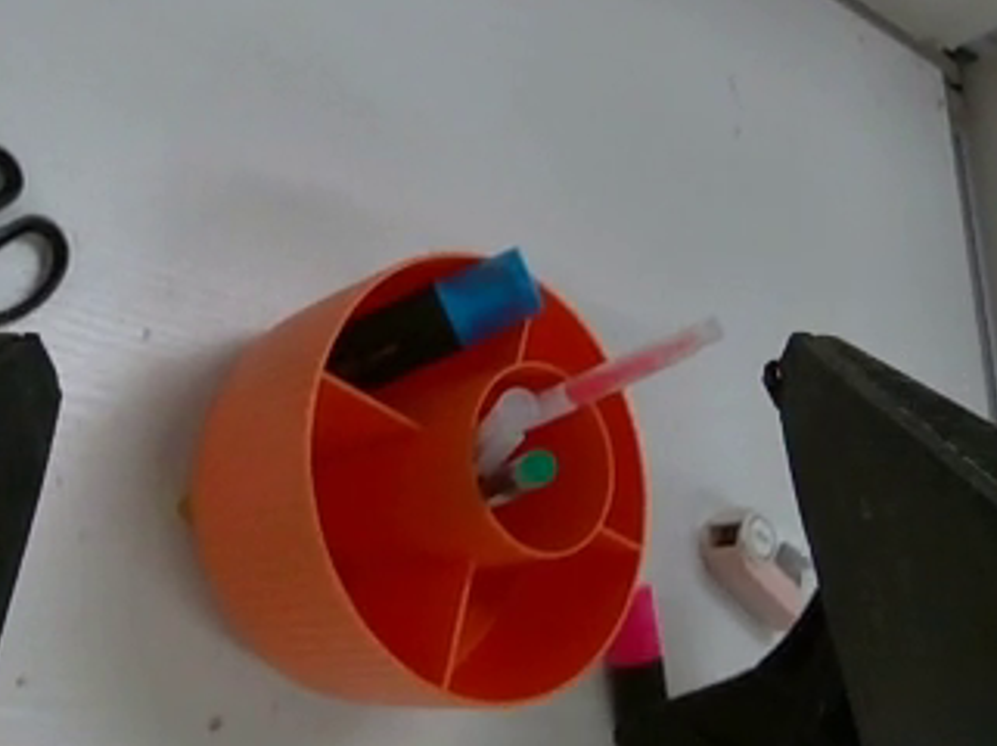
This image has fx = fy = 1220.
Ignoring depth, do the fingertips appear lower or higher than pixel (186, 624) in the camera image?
Higher.
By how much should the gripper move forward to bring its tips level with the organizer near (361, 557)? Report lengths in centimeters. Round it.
9
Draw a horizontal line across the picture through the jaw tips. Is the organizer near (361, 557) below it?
Yes.
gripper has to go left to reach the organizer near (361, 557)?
Yes.
